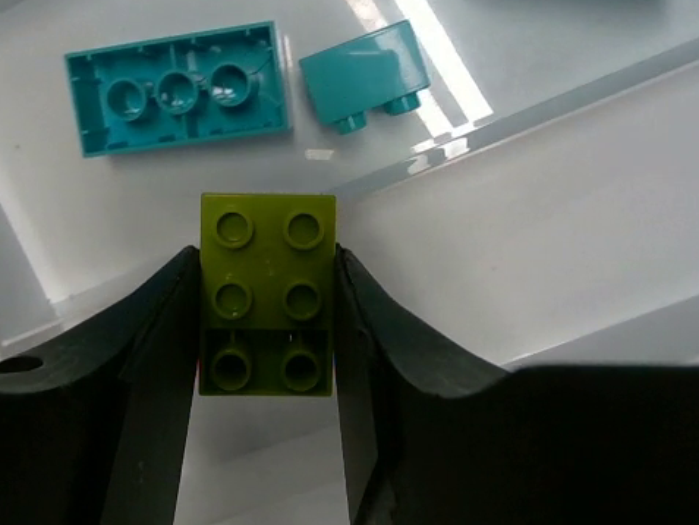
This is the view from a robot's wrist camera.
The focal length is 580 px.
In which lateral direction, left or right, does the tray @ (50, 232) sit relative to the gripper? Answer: left
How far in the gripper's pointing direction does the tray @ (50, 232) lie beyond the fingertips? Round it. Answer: 4 centimetres
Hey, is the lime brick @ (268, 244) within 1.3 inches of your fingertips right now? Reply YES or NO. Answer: YES
